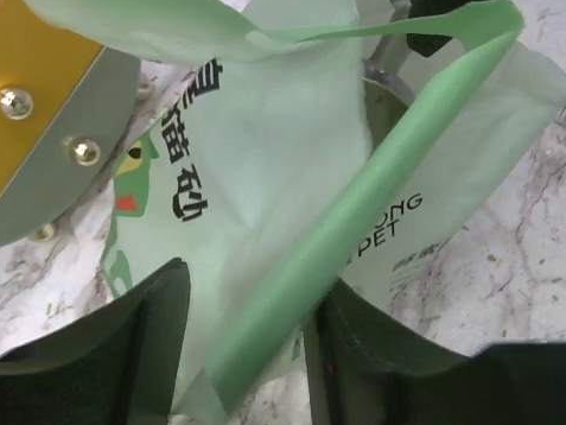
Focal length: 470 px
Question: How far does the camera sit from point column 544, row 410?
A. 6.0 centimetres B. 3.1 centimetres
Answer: B.

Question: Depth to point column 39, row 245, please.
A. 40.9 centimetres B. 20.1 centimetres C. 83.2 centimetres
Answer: A.

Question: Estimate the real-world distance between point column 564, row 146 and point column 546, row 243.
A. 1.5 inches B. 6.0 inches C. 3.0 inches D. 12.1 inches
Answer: C.

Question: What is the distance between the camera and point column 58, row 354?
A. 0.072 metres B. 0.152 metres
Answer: A.

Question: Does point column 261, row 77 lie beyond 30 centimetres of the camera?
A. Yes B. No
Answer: B.

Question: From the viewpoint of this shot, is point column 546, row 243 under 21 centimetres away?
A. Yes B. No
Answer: B.

